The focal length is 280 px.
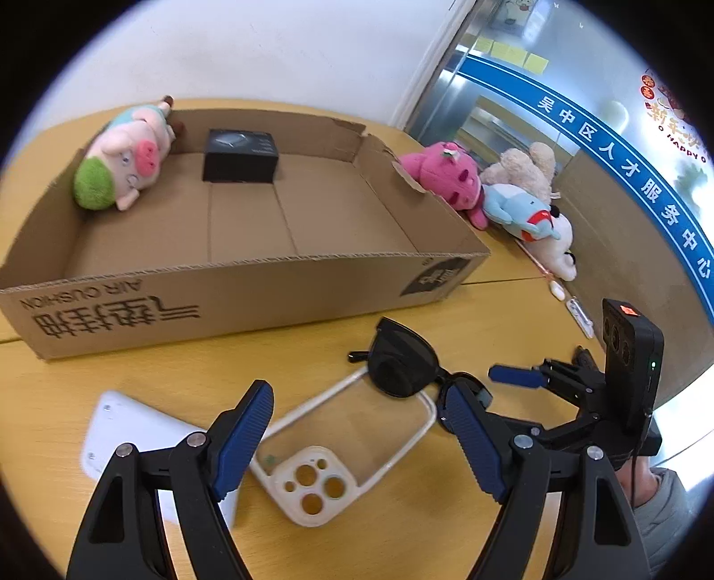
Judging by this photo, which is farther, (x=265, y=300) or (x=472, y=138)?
(x=472, y=138)

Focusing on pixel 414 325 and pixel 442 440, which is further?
pixel 414 325

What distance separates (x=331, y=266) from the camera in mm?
170

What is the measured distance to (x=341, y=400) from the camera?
0.203 metres

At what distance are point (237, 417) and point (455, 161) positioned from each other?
512 millimetres

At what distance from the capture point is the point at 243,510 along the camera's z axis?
0.128 metres

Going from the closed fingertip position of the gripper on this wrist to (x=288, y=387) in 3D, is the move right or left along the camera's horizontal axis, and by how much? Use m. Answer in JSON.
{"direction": "left", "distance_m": 0.051}

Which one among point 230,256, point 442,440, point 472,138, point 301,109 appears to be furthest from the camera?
point 472,138

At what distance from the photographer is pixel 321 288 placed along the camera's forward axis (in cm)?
18.8

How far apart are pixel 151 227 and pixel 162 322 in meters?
0.143

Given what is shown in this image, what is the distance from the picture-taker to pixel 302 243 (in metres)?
0.281

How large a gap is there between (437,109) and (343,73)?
398mm

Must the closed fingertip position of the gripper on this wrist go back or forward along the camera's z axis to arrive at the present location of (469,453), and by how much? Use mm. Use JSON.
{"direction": "back", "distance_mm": 49}

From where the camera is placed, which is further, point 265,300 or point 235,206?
point 235,206

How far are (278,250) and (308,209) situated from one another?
0.292 feet

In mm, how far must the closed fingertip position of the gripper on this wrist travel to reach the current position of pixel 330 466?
81

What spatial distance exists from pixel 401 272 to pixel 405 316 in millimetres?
81

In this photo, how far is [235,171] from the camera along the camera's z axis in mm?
294

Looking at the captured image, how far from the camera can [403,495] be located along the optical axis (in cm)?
17.1

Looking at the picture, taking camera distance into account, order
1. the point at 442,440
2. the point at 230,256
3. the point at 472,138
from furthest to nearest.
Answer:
the point at 472,138 → the point at 230,256 → the point at 442,440

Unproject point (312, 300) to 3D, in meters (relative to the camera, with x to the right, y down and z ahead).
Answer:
(-0.033, -0.006, 0.199)

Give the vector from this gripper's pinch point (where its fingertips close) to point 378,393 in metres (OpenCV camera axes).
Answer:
(0.017, 0.034, 0.088)

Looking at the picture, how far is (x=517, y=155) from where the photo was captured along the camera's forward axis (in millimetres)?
463

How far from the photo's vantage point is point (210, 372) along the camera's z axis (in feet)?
0.573

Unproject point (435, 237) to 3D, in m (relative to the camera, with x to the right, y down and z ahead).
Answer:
(0.097, -0.092, 0.330)

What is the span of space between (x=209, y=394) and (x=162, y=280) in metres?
0.089

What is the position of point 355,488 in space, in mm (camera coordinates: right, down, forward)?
(-2, 124, 163)
